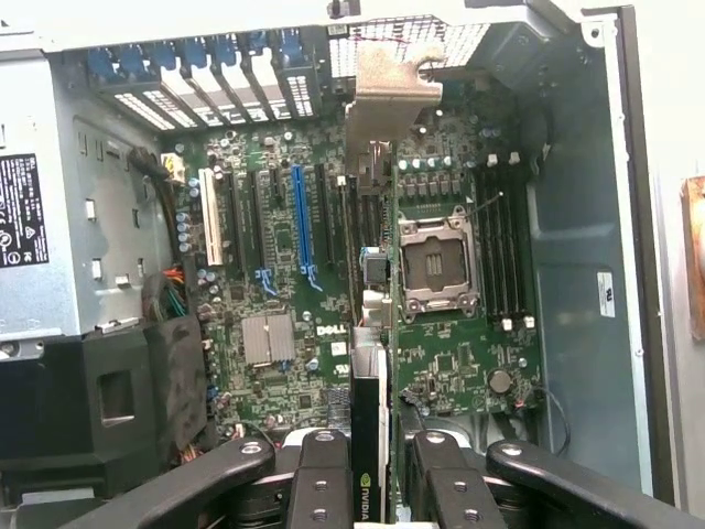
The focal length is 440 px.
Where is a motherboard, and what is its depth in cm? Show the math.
Pixel: (272, 217)
Opposite edges: (198, 286), (528, 239)
Span in pixels = sqrt((528 - 198)**2 + (286 - 239)**2) = 333 px
Physical span ~ 30.4 cm
Distance = focal length * physical span / span in pixels = 440 * 30.4 / 333 = 40.2 cm
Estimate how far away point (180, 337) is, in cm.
33.3
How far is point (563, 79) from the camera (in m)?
0.312
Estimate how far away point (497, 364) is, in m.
0.402
